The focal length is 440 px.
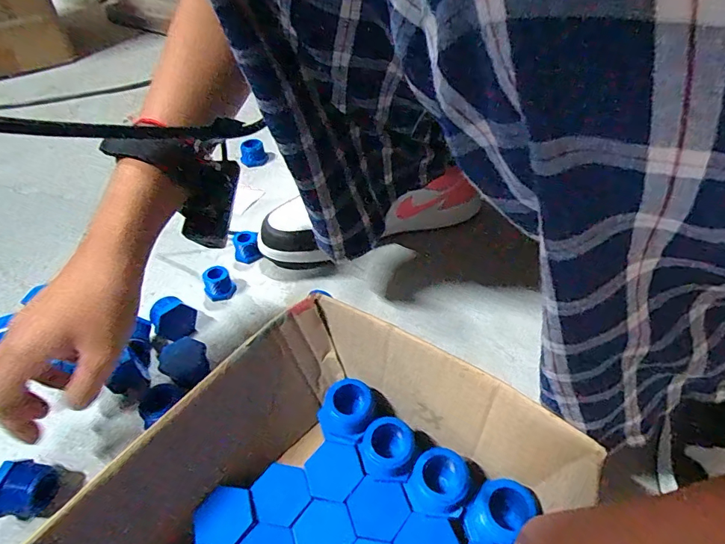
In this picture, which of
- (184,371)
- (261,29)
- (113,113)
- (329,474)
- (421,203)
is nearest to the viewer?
(261,29)

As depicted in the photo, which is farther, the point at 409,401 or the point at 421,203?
the point at 421,203

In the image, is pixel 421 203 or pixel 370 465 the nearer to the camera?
pixel 370 465

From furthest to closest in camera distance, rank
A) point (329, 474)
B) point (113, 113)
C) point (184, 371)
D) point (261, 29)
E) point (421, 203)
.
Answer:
point (113, 113), point (421, 203), point (184, 371), point (329, 474), point (261, 29)

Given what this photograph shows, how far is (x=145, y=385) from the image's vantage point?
38.5 centimetres

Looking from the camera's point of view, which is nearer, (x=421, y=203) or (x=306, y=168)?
(x=306, y=168)

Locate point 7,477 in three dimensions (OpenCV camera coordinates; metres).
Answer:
(-0.236, 0.136, 0.294)

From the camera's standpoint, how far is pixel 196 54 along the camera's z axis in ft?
1.074

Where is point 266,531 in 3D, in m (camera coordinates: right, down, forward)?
(-0.058, 0.157, 0.268)

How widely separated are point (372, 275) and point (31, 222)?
1.637 ft

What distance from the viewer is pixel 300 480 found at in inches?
11.32

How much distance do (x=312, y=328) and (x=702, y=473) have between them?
0.849ft

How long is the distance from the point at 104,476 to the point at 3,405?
0.367 feet

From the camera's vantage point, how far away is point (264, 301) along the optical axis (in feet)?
1.460

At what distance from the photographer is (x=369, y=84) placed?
0.819ft

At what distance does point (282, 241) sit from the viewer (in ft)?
1.514

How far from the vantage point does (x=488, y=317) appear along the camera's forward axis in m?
0.419

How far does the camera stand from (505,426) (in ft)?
0.842

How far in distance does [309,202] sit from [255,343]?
0.103 metres

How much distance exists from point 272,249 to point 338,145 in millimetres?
185

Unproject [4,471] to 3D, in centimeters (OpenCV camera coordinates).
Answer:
(-23.9, 13.3, 29.6)

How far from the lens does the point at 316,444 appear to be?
328 mm

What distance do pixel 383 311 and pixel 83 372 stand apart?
0.819 ft
